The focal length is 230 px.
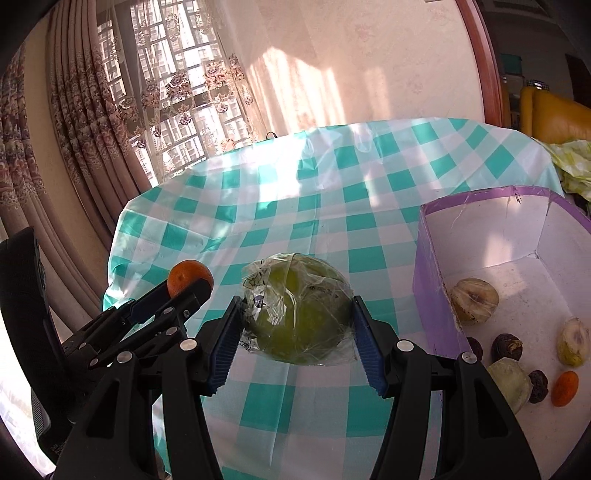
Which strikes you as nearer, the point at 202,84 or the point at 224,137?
the point at 202,84

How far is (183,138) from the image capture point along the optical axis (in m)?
1.136

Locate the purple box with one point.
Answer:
(429, 266)

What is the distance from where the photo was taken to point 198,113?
1.113 metres

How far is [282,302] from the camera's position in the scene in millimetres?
96

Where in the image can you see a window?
(175, 89)

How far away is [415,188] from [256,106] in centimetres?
112.9

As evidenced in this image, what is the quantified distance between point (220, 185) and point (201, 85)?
3.048ft

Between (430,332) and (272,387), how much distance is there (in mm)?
177

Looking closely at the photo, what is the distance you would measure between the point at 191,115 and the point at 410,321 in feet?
4.688

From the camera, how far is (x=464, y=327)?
0.197 meters

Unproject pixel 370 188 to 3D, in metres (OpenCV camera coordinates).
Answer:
(0.173, -0.134, 0.504)

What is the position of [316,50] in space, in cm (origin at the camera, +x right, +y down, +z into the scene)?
(9.6, -99.1, 84.1)

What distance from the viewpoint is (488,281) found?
22.7 cm

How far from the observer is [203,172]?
2.128 ft

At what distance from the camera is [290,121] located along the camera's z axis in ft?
3.284

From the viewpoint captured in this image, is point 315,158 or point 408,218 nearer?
point 408,218

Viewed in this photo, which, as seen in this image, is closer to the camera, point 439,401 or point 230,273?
point 439,401

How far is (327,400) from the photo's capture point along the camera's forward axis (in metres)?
0.190
